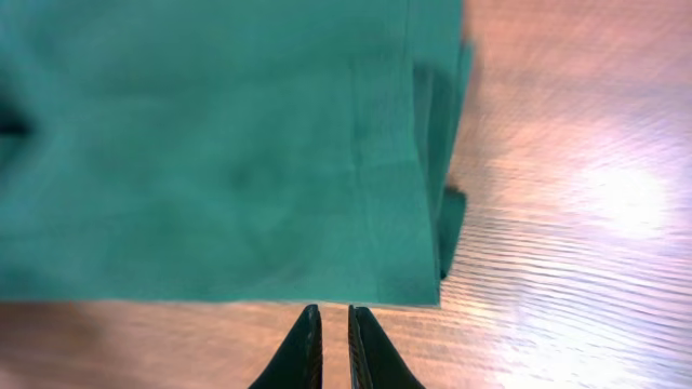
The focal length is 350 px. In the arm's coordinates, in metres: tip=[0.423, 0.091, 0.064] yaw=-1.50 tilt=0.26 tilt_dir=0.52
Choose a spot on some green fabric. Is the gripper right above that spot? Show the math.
Green fabric: at (224, 172)
Spot straight below the gripper: (361, 237)
Error right in the picture: about -0.068 m
Error up in the picture: about 0.029 m
Picture right, in the arm's axes = (cos(yaw), sin(yaw)) = (cos(-1.50), sin(-1.50)) = (0.071, -0.997)
Picture up, in the arm's axes = (-sin(yaw), cos(yaw)) = (0.997, 0.071)
Move = error right * picture right + error up * picture up = -0.068 * (0.071, -0.997) + 0.029 * (0.997, 0.071) = (0.024, 0.070) m
Target = tip + move = (0.423, 0.091) + (0.024, 0.070) = (0.447, 0.161) m
Distance to move = sqrt(0.024^2 + 0.070^2) = 0.074 m
Lined up (within 0.02 m)? 0.074 >= 0.02, so no
